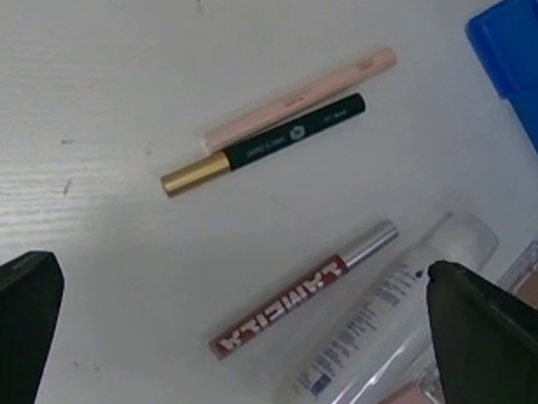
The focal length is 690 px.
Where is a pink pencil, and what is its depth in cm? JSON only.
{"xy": [378, 62], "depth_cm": 42.1}
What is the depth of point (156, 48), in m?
0.40
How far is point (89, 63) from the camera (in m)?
0.39
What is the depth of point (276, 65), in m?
0.41
